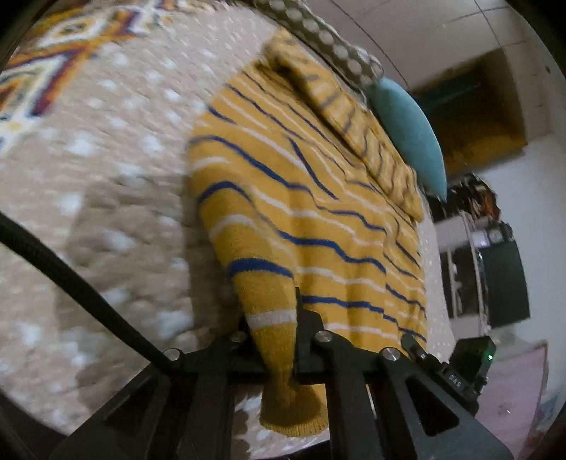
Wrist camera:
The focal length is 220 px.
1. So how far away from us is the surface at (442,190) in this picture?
58.2cm
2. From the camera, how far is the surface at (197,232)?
11.3cm
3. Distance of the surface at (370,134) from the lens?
34.5cm
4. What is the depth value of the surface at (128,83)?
9.9cm
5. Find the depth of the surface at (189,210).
11.4cm
